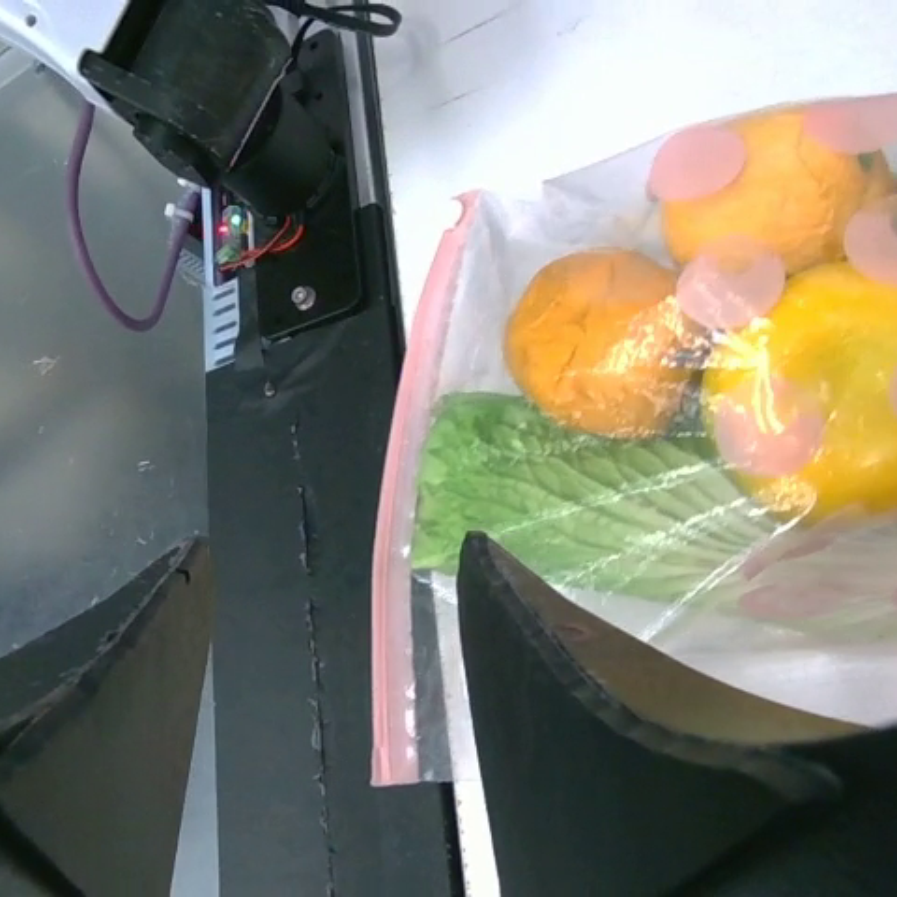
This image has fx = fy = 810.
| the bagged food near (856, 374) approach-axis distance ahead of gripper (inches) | 1.9 |
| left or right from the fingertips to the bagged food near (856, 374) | right |
